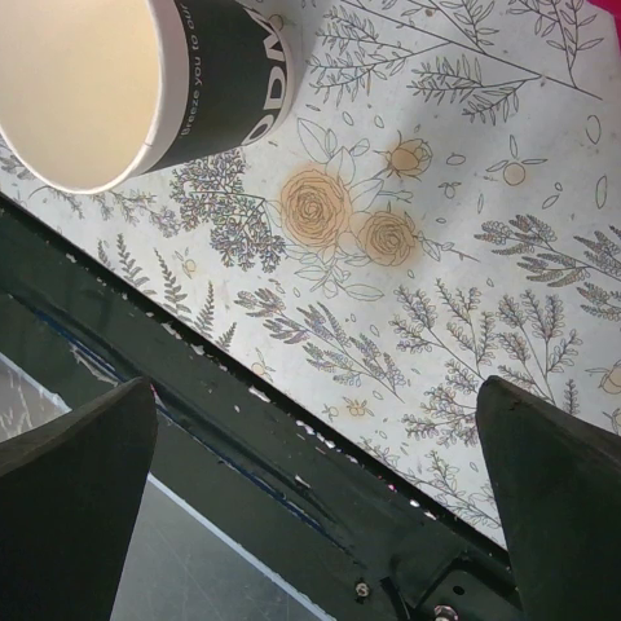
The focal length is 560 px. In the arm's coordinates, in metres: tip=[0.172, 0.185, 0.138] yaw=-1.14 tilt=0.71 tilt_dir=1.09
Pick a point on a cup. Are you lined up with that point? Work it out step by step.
Cup: pixel (136, 84)
Where the gripper would land if it went straight down: (451, 271)
Gap right in the image: about -0.080 m
Gap up in the image: about 0.078 m
Image right, in the arm's axes = (cos(yaw), sin(yaw)) = (cos(-1.14), sin(-1.14)) = (0.418, -0.909)
Image up, in the arm's axes = (-sin(yaw), cos(yaw)) = (0.909, 0.418)
Move = gap right * image right + gap up * image up = -0.080 * (0.418, -0.909) + 0.078 * (0.909, 0.418) = (0.037, 0.105) m
Goal = tip + move = (0.172, 0.185) + (0.037, 0.105) = (0.209, 0.290) m
Distance to move = sqrt(0.037^2 + 0.105^2) = 0.111 m
Lined up (within 0.02 m)? 0.111 >= 0.02, so no
